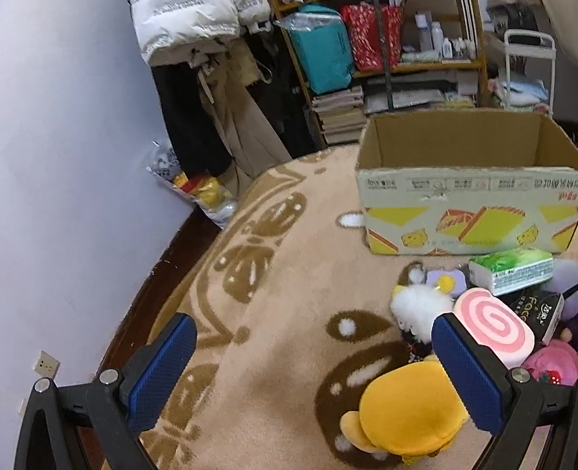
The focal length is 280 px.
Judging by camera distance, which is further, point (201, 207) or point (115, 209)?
point (201, 207)

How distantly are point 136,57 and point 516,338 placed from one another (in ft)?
4.432

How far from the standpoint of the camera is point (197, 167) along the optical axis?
3.245ft

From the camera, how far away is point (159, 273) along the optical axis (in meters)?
1.109

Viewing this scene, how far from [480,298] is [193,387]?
313 mm

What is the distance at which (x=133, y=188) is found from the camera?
38.62 inches

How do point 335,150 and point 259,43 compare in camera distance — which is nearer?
point 335,150

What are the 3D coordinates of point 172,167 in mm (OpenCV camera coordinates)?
(-448, -252, 984)

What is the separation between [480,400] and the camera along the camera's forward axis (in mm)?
58

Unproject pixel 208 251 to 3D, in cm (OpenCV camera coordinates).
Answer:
(-15.1, 3.0, 51.1)

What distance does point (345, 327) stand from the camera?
0.261m

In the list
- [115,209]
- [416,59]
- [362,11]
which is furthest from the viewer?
[115,209]

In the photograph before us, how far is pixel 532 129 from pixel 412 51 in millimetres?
826

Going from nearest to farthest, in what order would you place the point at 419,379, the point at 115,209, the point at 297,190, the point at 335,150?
the point at 419,379 → the point at 297,190 → the point at 335,150 → the point at 115,209

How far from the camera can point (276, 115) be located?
3.555 ft

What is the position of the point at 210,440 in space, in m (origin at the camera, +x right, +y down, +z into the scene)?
(-0.084, 0.205, 0.220)

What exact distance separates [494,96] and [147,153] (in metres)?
1.332

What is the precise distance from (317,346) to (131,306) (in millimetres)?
1011

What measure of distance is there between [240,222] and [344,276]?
0.245 metres

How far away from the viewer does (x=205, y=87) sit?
2.747ft

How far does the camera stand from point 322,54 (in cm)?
79.1

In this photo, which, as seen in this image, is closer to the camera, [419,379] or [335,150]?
[419,379]

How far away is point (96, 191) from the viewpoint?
33.20 inches
